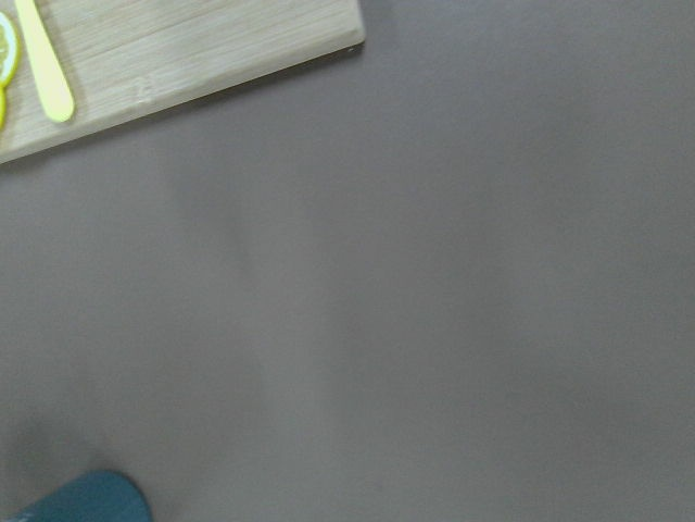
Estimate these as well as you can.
The z-distance from the camera to the point at (110, 102) is 32.8 centimeters.
The real-world distance between the point at (215, 413) and the point at (470, 489) is approximately 17.5 centimeters.
The estimated depth of the point at (470, 489) from the camera is 30.7 centimeters.
The camera depth at the point at (215, 413) is 34.7 centimeters.
The camera's distance to the point at (463, 339) comes out to 30.1 centimeters.
